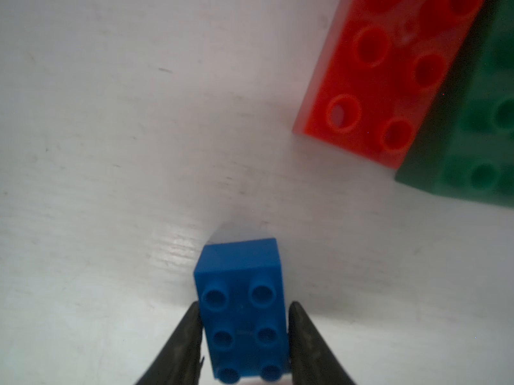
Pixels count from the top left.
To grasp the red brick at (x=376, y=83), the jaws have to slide right.
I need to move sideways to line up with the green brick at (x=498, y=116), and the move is 7.4 cm right.
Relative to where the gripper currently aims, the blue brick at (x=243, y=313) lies 0.0 cm left and 1.5 cm up.
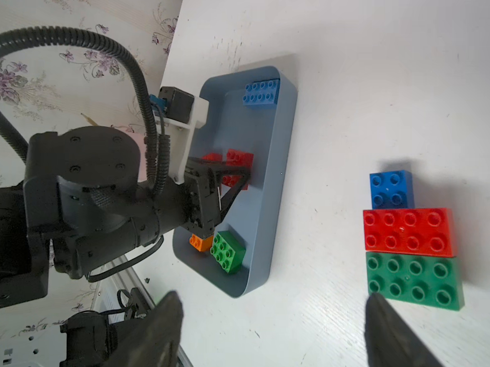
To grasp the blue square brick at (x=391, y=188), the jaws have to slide right.
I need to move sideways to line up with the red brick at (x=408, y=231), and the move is 10.7 cm right.
